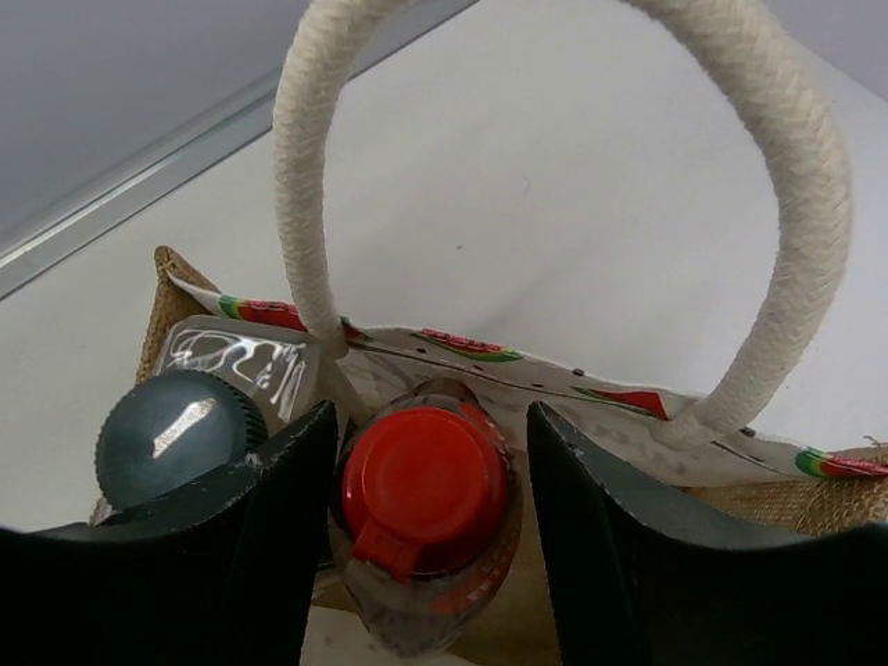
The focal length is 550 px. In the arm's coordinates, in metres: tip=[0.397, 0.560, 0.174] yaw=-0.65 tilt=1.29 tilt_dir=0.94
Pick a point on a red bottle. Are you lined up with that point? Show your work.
Red bottle: pixel (426, 502)
Spot straight below the gripper: (445, 489)
Offset right in the picture ≈ 0.001 m
Offset up in the picture ≈ -0.028 m
Picture right, in the arm's axes = (cos(yaw), sin(yaw)) = (cos(-0.65), sin(-0.65)) = (0.796, -0.605)
Picture up, in the arm's axes = (-sin(yaw), cos(yaw)) = (0.605, 0.796)
Move = offset right × picture right + offset up × picture up = 0.001 × (0.796, -0.605) + (-0.028) × (0.605, 0.796) = (-0.016, -0.023) m
Goal = tip + move = (0.397, 0.560) + (-0.016, -0.023) = (0.381, 0.537) m
Distance to move = √((-0.016)² + (-0.023)²) = 0.028 m
Lined up (within 0.02 m)? 0.028 ≥ 0.02, so no
